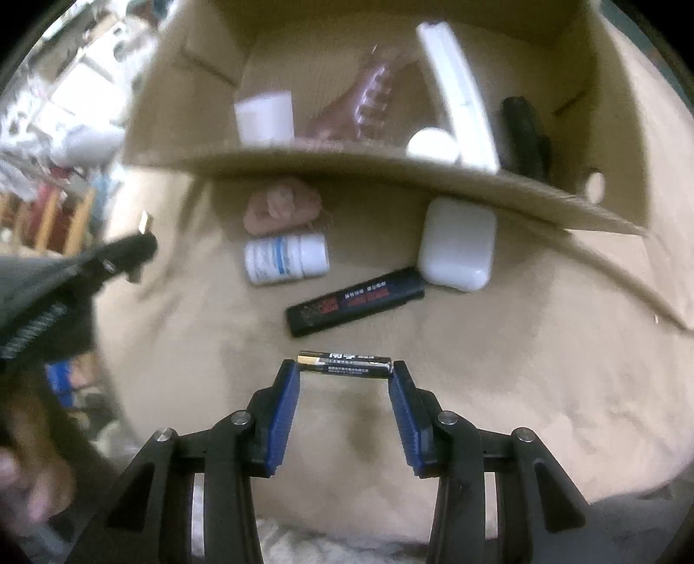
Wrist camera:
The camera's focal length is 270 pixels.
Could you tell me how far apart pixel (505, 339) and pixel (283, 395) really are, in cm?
Around 13.6 cm.

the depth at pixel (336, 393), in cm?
16.3 cm.

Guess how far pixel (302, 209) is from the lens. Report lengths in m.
It's about 0.170 m away.

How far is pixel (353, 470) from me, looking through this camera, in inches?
6.1 in from the camera.

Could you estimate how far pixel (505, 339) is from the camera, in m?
Around 0.147 m.

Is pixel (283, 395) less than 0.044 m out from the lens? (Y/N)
N.

